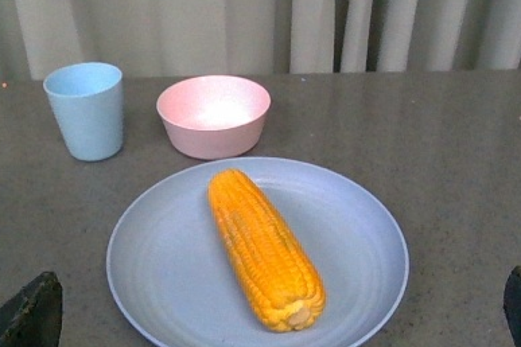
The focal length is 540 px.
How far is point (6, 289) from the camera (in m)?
0.41
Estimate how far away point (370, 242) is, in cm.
42.2
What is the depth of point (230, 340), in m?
0.36
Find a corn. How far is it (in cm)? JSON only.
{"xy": [263, 244], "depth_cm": 37.5}
